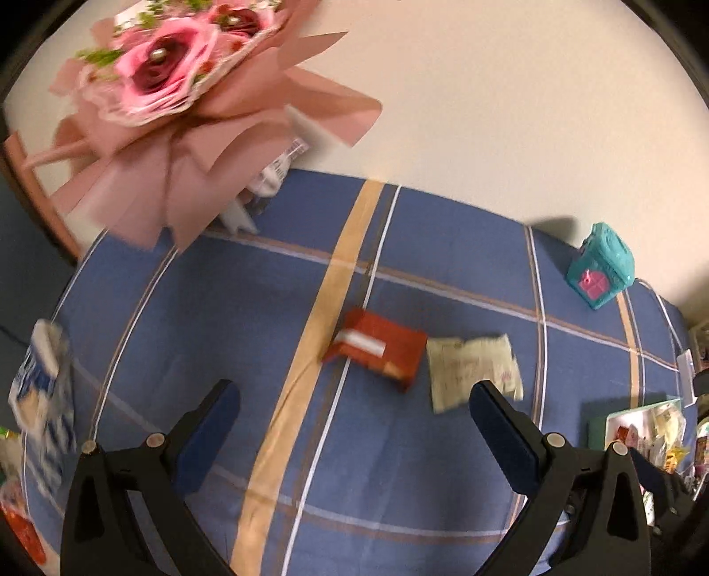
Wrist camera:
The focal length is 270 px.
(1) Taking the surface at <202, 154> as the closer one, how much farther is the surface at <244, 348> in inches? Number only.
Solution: 4.4
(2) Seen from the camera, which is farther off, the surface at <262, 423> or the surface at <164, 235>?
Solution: surface at <164, 235>
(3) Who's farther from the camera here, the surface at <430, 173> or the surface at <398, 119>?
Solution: surface at <430, 173>
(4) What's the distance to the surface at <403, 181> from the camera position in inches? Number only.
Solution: 13.4
